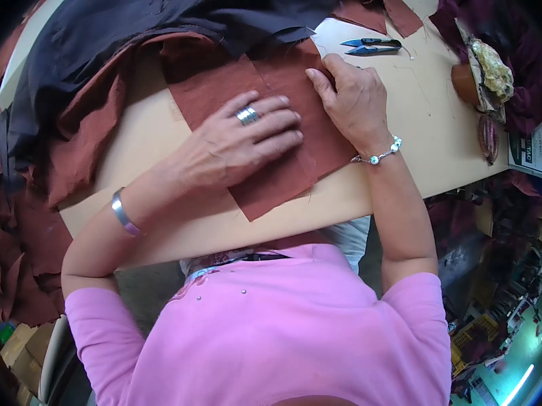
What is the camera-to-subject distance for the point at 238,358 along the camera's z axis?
5.51 inches

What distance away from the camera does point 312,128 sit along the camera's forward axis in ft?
0.728

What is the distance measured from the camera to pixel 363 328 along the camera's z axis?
0.152 m

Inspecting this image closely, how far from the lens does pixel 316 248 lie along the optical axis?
291 millimetres

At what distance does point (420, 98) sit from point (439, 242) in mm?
697

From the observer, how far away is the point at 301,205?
0.240 meters

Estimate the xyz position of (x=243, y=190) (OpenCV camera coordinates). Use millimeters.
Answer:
(-30, -14, 230)

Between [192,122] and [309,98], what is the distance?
133 millimetres

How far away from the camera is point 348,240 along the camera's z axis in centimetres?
38.4

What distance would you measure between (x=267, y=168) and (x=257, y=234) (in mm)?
79

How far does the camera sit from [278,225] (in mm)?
243

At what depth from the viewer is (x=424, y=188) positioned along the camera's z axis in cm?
24.4

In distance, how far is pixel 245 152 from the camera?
0.180 m

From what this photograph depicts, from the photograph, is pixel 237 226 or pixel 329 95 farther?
pixel 237 226

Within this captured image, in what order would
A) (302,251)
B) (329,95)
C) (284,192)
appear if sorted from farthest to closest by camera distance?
(302,251), (284,192), (329,95)

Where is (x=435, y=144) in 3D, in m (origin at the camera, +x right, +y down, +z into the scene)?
(0.248, -0.093, 0.233)

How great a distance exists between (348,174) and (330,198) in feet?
0.120

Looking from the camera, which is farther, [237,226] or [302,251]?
[302,251]

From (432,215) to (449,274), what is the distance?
4.281ft

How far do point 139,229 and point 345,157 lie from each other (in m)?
0.241

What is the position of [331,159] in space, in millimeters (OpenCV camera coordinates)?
(69, -51, 229)

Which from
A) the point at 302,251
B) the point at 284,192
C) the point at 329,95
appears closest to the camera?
the point at 329,95
